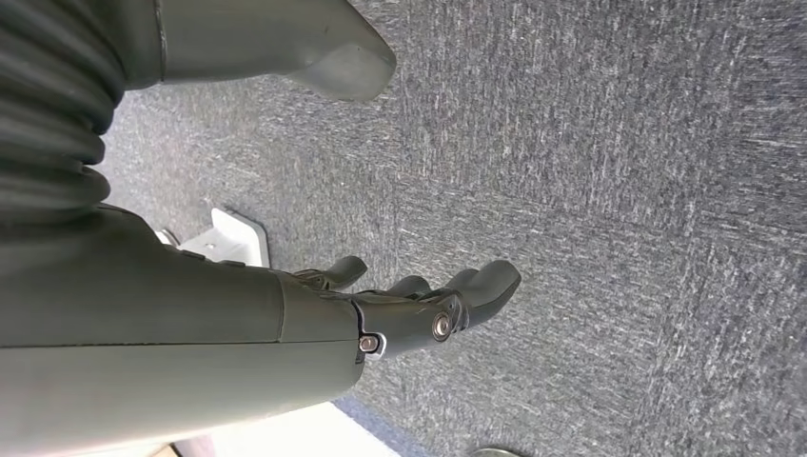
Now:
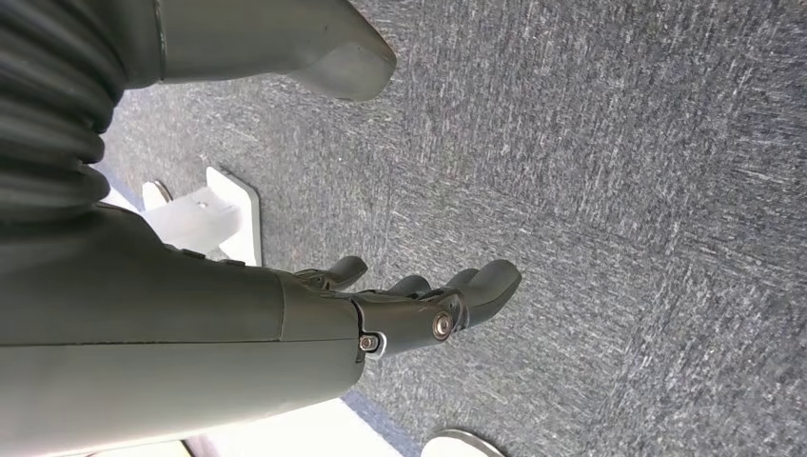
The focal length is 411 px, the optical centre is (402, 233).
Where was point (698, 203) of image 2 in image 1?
[711, 179]
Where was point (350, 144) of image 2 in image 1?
[351, 167]
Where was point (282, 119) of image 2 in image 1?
[281, 152]
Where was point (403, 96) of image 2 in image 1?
[399, 113]
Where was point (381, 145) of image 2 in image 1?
[381, 164]
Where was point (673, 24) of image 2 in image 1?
[659, 5]
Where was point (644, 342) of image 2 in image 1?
[676, 331]
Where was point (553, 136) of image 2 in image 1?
[553, 132]
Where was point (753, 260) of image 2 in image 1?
[778, 230]
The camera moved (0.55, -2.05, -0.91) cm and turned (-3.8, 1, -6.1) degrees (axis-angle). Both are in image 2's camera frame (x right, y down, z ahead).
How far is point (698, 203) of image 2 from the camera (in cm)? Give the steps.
Same point in image 1: (711, 179)
Lens distortion: small
Without the rotation = (711, 179) rotated by (3.8, -1, 6.1) degrees = (708, 185)
Shift in y = 185 - 203 = -18 px
Pixels from centre = 185 - 233 = -48 px
Depth = (focal length * move down - pixels from centre * move ahead) / shift = (411 * (-2.05) - (-48) * (-0.91)) / (-18) = (-842.55 - 43.68) / (-18) = -886.23 / (-18) = 49.2 cm
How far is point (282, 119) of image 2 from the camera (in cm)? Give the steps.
Same point in image 1: (281, 152)
Lens distortion: small
Without the rotation = (281, 152) rotated by (3.8, -1, 6.1) degrees = (282, 110)
Shift in y = 110 - 119 = -9 px, too small to triangulate
Depth by eye: about 103.2 cm
